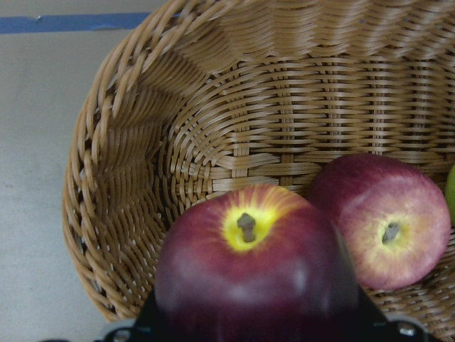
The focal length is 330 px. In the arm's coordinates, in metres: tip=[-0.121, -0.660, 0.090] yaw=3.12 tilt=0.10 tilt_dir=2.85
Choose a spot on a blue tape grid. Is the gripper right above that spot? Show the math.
Blue tape grid: pixel (11, 25)
Spot straight below the gripper: (253, 290)
Error right in the image ≈ -0.136 m
Error up in the image ≈ 0.144 m
Image right, in the arm's axes = (cos(yaw), sin(yaw)) = (cos(3.12), sin(3.12)) = (-1.000, 0.022)
Image up, in the arm's axes = (-sin(yaw), cos(yaw)) = (-0.022, -1.000)
Move = error right × image right + error up × image up = -0.136 × (-1.000, 0.022) + 0.144 × (-0.022, -1.000) = (0.133, -0.147) m
New position = tip + move = (-0.121, -0.660) + (0.133, -0.147) = (0.012, -0.807) m
Distance to move = √(0.133² + (-0.147)²) = 0.198 m
Lined up (within 0.02 m)? 0.198 ≥ 0.02, so no
